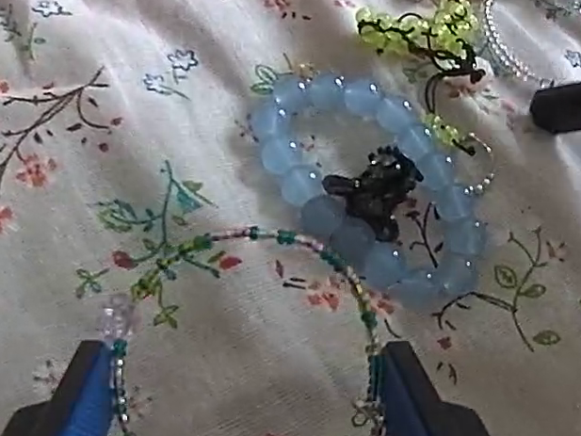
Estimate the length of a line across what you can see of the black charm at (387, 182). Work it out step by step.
True span: about 2.2 cm
Edge pixels: (353, 217), (410, 160)
Apparent span = sqrt((410 - 353)^2 + (217 - 160)^2) = 81 px
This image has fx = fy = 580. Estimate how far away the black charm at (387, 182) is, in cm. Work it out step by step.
Distance = focal length * true span / apparent span = 580 * 2.2 / 81 = 15.8 cm
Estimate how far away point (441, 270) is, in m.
0.153
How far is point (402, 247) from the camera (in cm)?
15.6
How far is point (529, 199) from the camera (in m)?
0.161
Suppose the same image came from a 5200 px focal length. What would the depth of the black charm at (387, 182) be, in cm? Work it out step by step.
Distance = focal length * true span / apparent span = 5200 * 2.2 / 81 = 141.2 cm
